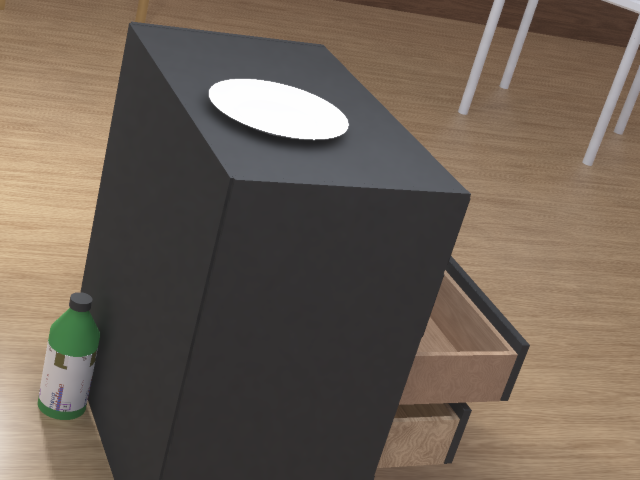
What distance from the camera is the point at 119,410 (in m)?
1.518

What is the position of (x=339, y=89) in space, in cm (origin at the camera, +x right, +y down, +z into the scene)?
(2.6, -19.9, 151.2)

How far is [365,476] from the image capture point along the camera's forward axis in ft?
4.865

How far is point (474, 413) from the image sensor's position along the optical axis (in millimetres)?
1892

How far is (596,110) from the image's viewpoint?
3.602 meters

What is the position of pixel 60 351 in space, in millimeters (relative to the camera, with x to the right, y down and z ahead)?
(-355, 153, 1562)

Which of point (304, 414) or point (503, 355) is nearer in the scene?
point (304, 414)

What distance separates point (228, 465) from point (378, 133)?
44.4cm

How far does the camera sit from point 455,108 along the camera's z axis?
3270 millimetres

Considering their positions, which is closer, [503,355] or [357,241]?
[357,241]

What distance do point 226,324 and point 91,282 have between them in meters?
0.461

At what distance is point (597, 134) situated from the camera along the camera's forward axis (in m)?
3.084

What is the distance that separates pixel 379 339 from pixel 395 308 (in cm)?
4.5

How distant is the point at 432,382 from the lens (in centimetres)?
146.2

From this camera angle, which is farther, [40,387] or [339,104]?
[40,387]

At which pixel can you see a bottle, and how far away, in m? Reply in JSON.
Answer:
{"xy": [69, 361], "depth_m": 1.567}

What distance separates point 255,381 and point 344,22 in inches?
102.31

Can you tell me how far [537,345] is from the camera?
2152 millimetres
